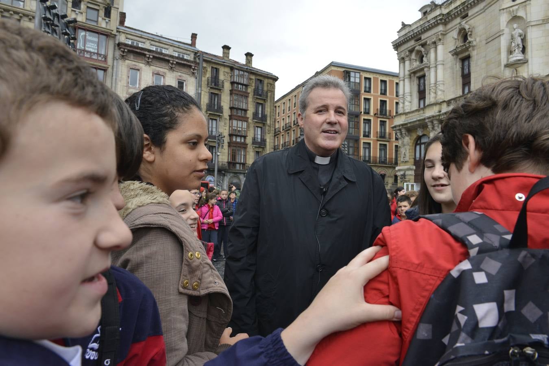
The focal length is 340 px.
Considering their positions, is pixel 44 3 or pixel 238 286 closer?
pixel 238 286

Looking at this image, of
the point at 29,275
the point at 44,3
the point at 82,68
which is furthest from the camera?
the point at 44,3

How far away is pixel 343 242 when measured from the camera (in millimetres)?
2459

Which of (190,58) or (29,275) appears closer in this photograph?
(29,275)

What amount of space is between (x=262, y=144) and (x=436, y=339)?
4108 centimetres

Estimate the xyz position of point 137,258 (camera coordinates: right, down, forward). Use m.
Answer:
(-0.51, 0.28, 1.26)

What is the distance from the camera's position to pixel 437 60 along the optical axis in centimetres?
2662

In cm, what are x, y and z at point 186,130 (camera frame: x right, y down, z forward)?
(-45, -27, 172)

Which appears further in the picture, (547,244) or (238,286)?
(238,286)

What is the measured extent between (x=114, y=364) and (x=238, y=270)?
1.61 m

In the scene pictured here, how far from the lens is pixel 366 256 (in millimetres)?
1060

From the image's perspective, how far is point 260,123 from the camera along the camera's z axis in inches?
1623

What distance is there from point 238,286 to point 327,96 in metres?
1.67

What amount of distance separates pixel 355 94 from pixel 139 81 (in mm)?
28479

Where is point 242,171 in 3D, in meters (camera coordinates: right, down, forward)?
(-3.69, -1.36, 39.41)

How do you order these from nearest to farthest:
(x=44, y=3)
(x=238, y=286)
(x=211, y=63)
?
(x=238, y=286) < (x=44, y=3) < (x=211, y=63)

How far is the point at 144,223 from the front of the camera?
4.19ft

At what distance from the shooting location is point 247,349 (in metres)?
1.08

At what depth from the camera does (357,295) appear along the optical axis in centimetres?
96

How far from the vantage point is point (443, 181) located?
273 cm

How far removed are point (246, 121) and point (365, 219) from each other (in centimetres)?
3899

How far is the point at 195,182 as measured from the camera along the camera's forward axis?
71.8 inches

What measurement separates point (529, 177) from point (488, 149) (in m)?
0.17
